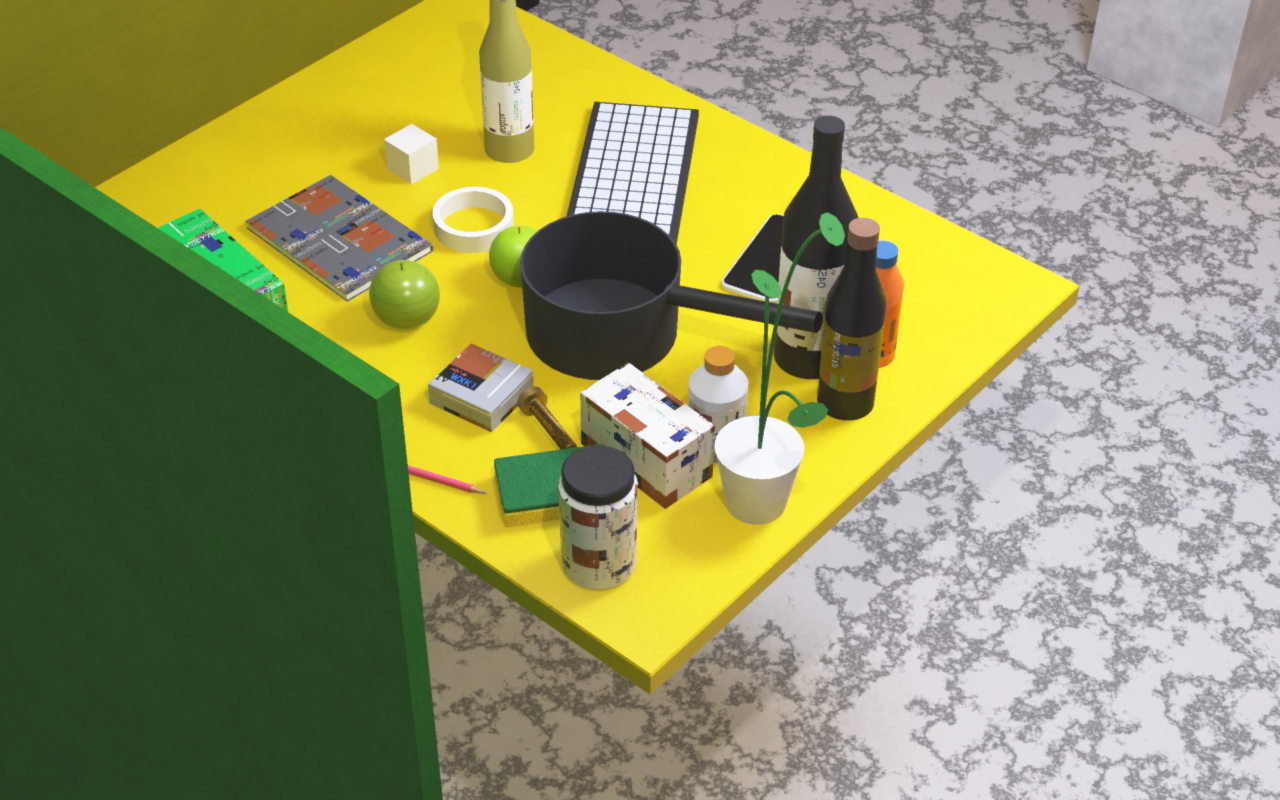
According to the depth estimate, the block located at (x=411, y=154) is 7.6 feet from the camera.
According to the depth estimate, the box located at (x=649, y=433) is 6.3 feet from the camera.
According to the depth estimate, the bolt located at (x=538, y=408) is 6.7 feet from the camera.
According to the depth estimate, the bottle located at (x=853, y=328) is 6.4 feet from the camera.
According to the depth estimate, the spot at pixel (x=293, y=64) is 8.2 feet from the camera.
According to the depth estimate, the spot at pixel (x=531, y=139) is 7.8 feet from the camera.
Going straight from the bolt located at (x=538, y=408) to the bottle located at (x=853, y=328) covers 1.1 feet.
